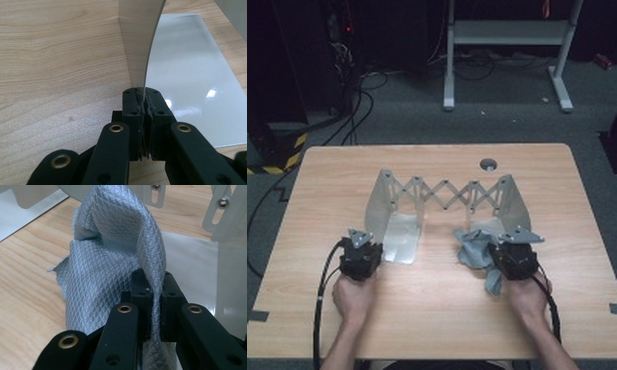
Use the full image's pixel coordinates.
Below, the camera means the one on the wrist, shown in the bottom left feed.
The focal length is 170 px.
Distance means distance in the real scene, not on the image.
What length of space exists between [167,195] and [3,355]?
0.788 ft

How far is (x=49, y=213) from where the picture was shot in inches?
8.46

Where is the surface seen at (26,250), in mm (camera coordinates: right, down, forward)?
(-101, -29, 184)

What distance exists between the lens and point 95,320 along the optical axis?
0.096 metres

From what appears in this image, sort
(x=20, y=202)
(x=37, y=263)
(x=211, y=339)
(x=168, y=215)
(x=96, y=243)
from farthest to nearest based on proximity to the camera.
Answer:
(x=20, y=202), (x=168, y=215), (x=37, y=263), (x=96, y=243), (x=211, y=339)

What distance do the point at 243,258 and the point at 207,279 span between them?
48mm

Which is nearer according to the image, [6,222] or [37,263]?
[37,263]

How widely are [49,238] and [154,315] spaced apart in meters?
0.160

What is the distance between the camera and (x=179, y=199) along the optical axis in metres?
0.214

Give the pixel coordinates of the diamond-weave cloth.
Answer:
[115,243]

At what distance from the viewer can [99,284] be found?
0.103 meters

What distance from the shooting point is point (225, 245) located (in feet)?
0.547

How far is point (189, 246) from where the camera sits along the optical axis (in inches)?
6.66

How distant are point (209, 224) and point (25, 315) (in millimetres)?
204

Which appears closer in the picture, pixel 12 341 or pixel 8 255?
pixel 12 341

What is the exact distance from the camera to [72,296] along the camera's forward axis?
4.05 inches

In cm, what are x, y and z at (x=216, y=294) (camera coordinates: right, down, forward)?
(8.0, 1.5, 13.8)

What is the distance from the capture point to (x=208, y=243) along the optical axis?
16.9cm
